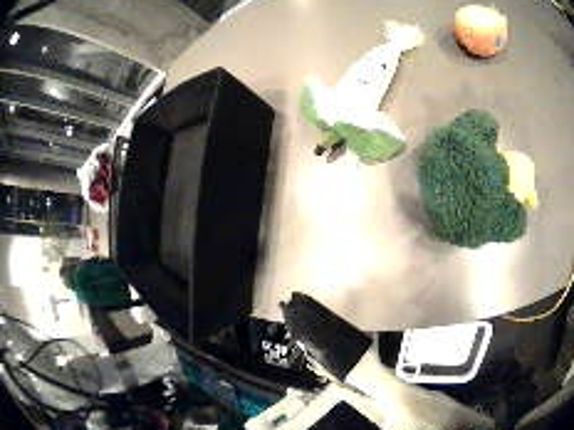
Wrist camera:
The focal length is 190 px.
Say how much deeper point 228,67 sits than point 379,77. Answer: 21.9 centimetres.
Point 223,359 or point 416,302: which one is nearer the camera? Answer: Point 416,302.
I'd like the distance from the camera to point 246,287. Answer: 30.8 centimetres.
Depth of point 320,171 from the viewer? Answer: 27.8 centimetres.
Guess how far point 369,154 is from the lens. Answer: 21.7 centimetres.
